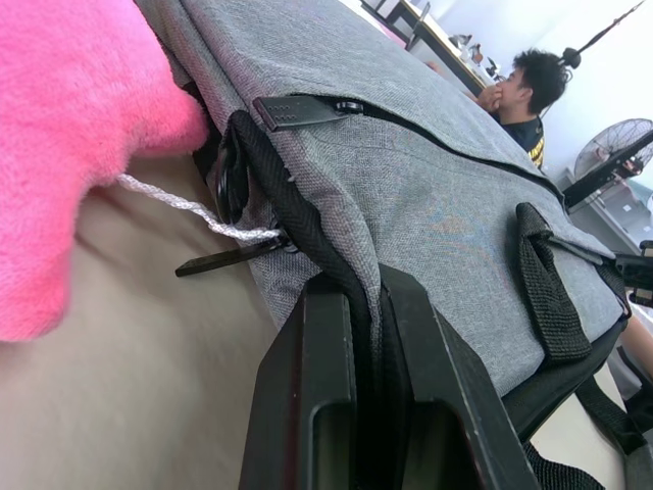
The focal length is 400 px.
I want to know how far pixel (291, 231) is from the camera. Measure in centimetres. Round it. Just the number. 9
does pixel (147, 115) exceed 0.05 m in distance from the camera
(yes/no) yes
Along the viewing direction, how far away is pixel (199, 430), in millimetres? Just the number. 98
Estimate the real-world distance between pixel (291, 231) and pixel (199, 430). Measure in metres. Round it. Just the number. 0.05
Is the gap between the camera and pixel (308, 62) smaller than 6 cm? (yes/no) no
